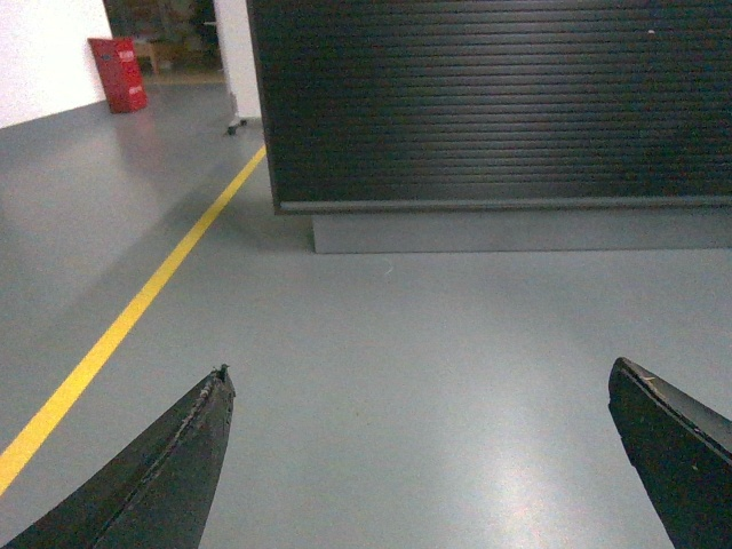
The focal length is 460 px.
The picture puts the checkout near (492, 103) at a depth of 115 centimeters.
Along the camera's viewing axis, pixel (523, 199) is 127 centimeters out.
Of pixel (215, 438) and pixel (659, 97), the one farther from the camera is pixel (659, 97).
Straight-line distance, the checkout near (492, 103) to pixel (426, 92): 17 centimeters.
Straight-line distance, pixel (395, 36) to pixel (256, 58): 34 centimeters.
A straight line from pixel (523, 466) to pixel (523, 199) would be 76 centimeters long.
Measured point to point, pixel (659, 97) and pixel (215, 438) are 138 centimeters apart.
